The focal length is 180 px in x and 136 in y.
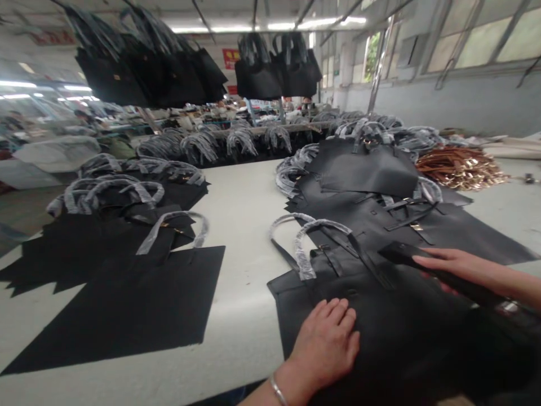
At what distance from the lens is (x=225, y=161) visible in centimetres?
140.8

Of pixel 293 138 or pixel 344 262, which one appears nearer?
pixel 344 262

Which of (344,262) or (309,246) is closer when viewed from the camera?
(344,262)

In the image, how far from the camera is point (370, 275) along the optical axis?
379 millimetres

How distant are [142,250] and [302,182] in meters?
0.624

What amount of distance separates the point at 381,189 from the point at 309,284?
0.482 metres

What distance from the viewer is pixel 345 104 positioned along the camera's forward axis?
583.5 cm

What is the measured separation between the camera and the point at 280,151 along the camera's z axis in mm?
1542

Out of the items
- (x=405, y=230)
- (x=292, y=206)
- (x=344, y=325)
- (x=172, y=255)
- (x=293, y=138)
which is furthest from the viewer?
(x=293, y=138)

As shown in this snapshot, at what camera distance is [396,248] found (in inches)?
12.91

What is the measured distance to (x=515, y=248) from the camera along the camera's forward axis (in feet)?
1.195

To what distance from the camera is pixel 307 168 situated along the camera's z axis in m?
0.769

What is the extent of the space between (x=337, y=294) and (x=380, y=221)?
31.0 cm

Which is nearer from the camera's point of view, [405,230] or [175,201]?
[405,230]

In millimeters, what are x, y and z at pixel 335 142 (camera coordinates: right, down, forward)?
(297, -367, 774)

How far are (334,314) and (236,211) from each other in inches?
21.39

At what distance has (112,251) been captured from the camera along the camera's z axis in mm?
616

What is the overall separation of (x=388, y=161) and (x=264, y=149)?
118.5cm

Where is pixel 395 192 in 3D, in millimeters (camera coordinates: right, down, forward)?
(444, -52, 572)

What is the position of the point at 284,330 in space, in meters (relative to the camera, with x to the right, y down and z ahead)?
(0.027, 0.321, 0.330)

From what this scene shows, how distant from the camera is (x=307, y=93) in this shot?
167.7cm

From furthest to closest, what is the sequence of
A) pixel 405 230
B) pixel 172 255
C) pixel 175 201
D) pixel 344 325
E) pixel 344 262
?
pixel 175 201, pixel 172 255, pixel 405 230, pixel 344 262, pixel 344 325

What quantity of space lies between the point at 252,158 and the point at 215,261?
1130 mm
